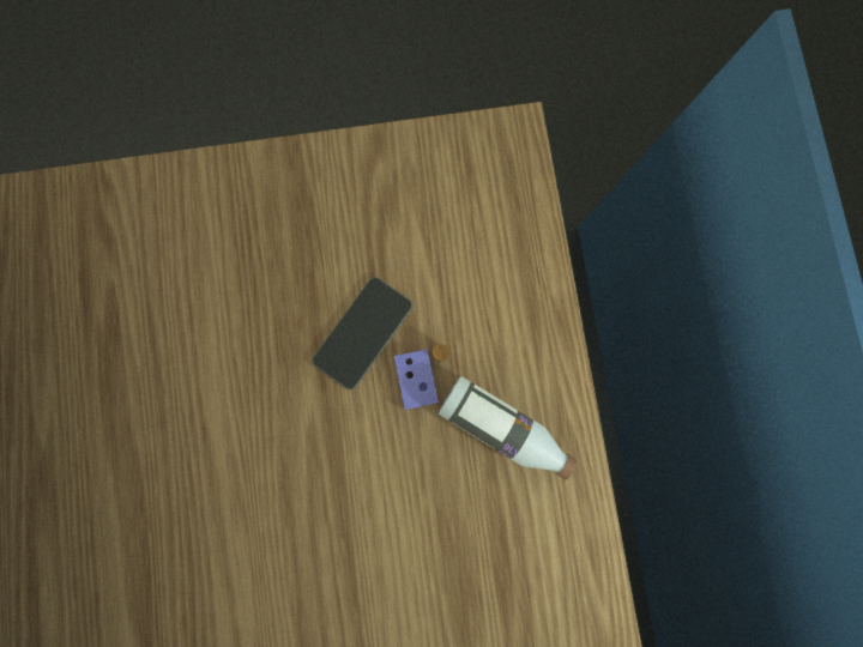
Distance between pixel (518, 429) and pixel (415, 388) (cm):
14 centimeters
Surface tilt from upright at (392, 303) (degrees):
90°
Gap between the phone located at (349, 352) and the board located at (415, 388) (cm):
2 centimeters
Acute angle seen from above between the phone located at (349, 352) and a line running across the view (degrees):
55°
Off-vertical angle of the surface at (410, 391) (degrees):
90°
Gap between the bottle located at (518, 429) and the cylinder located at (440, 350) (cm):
3 centimeters
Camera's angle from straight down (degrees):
7°
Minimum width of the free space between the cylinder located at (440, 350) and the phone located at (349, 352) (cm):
6 centimeters
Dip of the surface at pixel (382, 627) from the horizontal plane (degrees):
0°
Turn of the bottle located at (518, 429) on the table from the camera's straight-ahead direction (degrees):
57°
